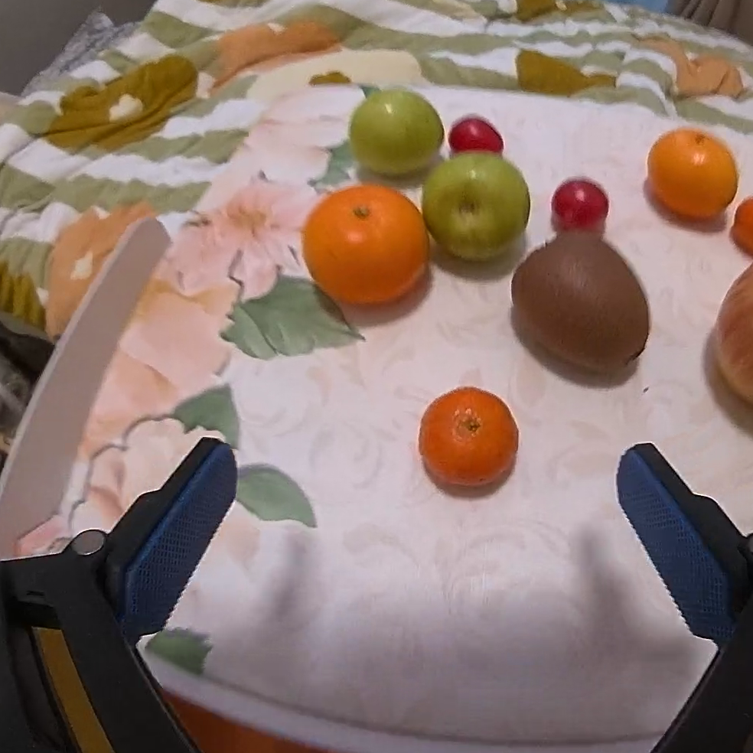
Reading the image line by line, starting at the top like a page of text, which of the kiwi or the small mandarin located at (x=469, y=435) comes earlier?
the kiwi
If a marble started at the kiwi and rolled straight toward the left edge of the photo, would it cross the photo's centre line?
yes
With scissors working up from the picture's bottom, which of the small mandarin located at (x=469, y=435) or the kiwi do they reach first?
the small mandarin
